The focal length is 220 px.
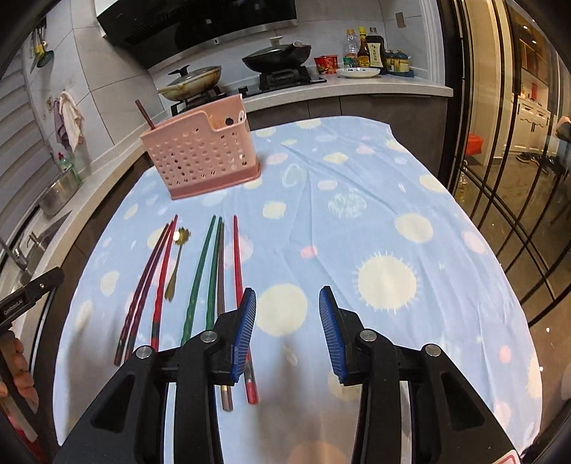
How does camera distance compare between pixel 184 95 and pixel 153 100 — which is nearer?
pixel 184 95

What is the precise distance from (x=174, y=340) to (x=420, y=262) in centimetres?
27.2

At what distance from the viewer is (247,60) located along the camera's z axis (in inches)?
28.36

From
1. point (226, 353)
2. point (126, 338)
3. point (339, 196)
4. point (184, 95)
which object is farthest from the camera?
point (184, 95)

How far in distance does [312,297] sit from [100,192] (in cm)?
68.9

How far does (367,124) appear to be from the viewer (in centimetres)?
46.5

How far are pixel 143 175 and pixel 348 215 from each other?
59.1cm

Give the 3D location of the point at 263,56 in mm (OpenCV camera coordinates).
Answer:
(-93, -749, 670)

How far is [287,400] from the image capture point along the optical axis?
5.65 inches

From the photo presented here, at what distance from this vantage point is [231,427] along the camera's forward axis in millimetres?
130

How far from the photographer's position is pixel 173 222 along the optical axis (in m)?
0.33

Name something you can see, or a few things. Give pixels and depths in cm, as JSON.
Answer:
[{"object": "pink perforated utensil holder", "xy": [200, 157], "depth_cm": 32.8}, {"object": "gold spoon", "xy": [177, 257], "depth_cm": 27.7}]

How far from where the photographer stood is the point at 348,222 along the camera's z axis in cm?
26.1

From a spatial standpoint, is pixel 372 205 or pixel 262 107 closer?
pixel 372 205

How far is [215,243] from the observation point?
0.28 metres

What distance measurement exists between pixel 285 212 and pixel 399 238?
0.490 ft

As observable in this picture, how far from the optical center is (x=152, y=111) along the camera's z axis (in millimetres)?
948

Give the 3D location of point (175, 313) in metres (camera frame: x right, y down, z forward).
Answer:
(-0.125, 0.082, 0.217)
